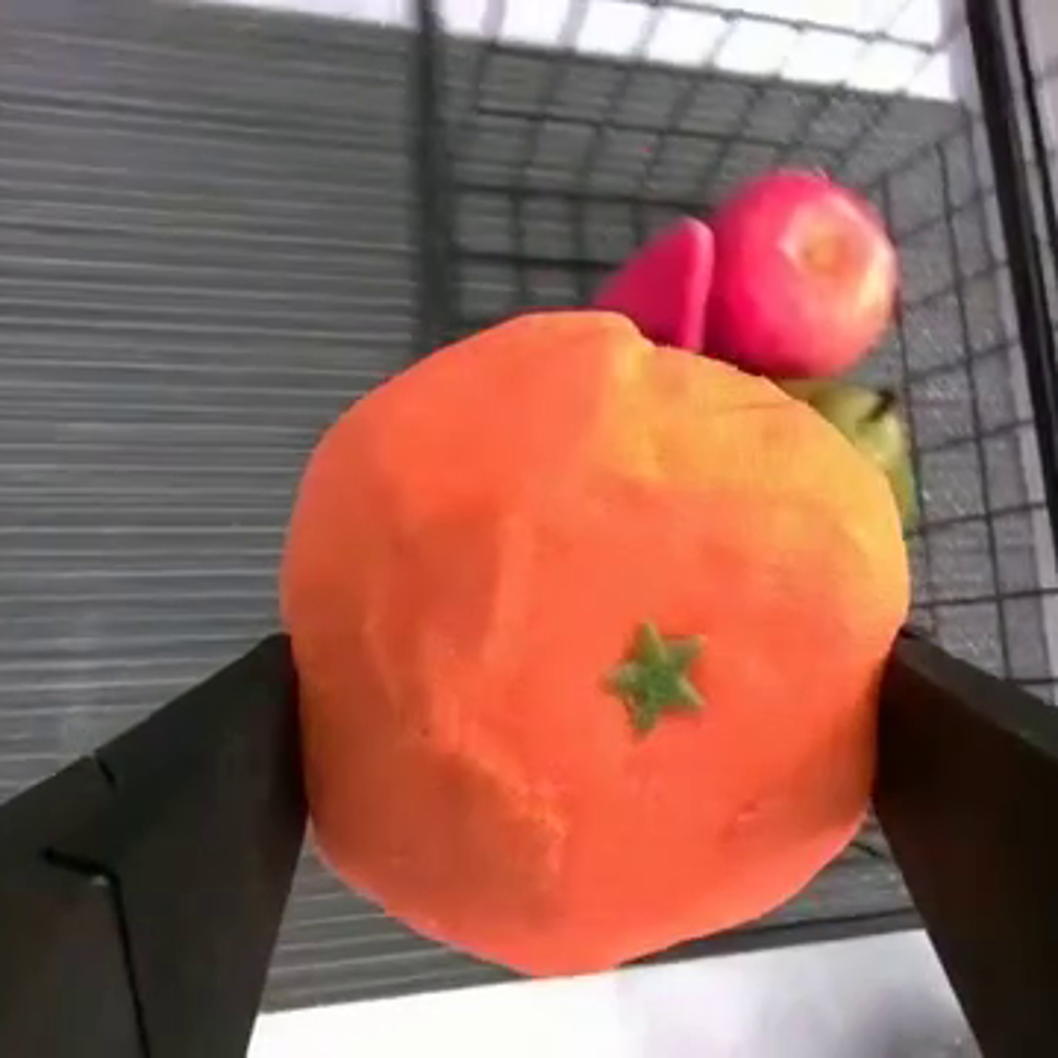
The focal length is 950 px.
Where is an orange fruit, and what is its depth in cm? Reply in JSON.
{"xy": [595, 598], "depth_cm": 9.0}
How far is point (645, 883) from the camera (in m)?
0.091
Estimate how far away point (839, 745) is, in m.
0.094
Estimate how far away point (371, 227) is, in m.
0.360
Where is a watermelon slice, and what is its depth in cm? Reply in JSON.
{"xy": [653, 289], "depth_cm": 31.7}
